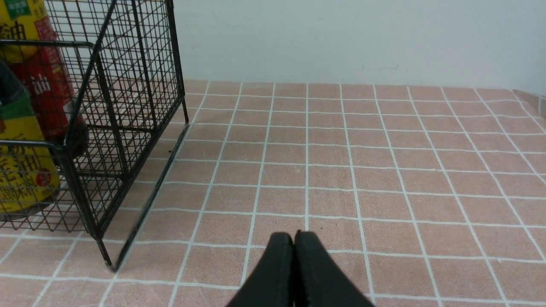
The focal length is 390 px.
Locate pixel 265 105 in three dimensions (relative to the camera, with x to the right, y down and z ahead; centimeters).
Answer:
(-2.1, -7.8, 54.4)

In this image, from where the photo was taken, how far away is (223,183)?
1.329 ft

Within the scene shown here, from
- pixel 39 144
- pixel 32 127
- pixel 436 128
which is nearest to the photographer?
pixel 39 144

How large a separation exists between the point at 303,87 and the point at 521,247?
1.175ft

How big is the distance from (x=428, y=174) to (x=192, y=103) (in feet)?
1.072

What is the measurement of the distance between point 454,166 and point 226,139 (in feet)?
0.865

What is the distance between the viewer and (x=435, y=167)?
0.424 meters

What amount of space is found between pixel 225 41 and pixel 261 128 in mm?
157

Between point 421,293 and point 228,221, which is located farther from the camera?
point 228,221

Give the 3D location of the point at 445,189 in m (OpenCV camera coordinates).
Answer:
(0.167, 0.030, 0.394)

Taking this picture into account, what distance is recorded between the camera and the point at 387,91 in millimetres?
578

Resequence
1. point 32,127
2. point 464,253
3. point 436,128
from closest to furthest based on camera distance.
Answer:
point 32,127 → point 464,253 → point 436,128

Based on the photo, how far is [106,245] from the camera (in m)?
0.336

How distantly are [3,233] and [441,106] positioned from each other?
527mm

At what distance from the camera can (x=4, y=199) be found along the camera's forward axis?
0.287 metres

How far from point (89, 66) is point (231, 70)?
1.175 feet

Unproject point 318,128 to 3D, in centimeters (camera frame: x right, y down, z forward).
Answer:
(4.8, -4.1, 49.3)

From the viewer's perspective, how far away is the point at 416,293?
296 millimetres

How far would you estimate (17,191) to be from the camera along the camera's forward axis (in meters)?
0.286

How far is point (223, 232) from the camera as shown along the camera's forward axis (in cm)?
34.7

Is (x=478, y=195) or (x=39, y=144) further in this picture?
(x=478, y=195)

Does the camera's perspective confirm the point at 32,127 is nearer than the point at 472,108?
Yes

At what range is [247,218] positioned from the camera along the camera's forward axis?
0.362 m
